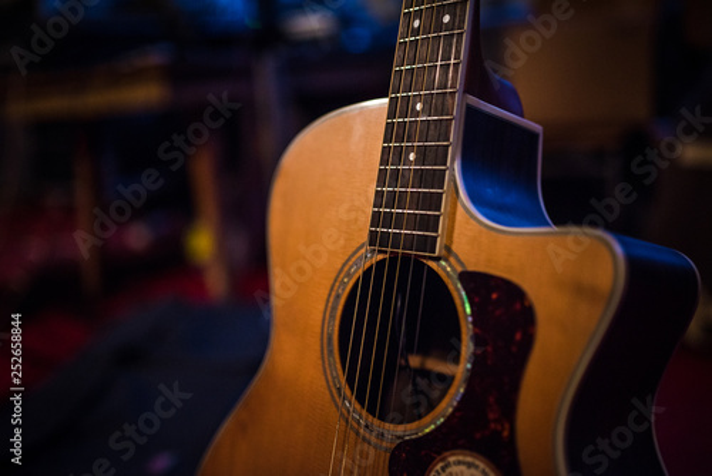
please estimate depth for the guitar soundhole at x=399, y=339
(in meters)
0.443 m.

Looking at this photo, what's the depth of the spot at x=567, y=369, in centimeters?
32.9 cm.

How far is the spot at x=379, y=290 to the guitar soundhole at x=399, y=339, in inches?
1.6 in.

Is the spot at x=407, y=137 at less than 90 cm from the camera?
Yep.

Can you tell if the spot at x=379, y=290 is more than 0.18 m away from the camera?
Yep.

